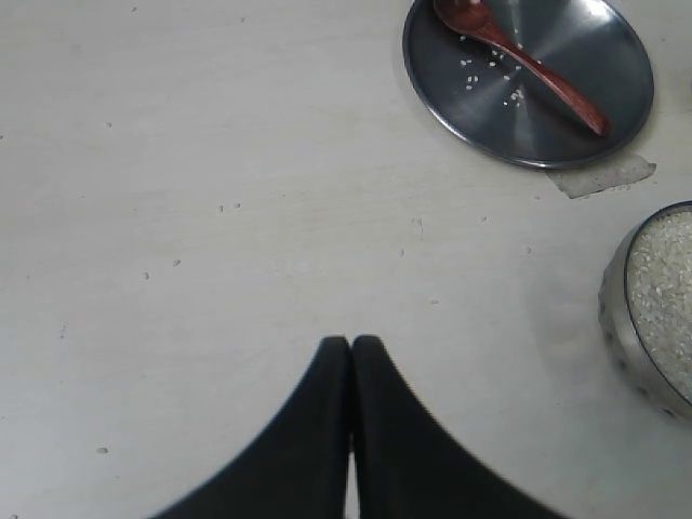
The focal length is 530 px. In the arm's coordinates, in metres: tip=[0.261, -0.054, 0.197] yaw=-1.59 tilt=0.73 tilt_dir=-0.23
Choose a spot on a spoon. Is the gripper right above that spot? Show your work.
Spoon: at (570, 95)
Spot straight below the gripper: (281, 411)
Gap right in the picture ≈ 0.213 m
Gap up in the picture ≈ 0.236 m
Picture right, in the arm's axes = (cos(yaw), sin(yaw)) = (cos(-1.59), sin(-1.59)) = (-0.019, -1.000)
Picture up, in the arm's axes = (-sin(yaw), cos(yaw)) = (1.000, -0.019)
Move = gap right × picture right + gap up × picture up = 0.213 × (-0.019, -1.000) + 0.236 × (1.000, -0.019) = (0.232, -0.217) m
Goal = tip + move = (0.261, -0.054) + (0.232, -0.217) = (0.493, -0.271) m
Length of the move = √(0.232² + (-0.217)²) = 0.318 m
Lined up (within 0.02 m)? 0.318 ≥ 0.02, so no
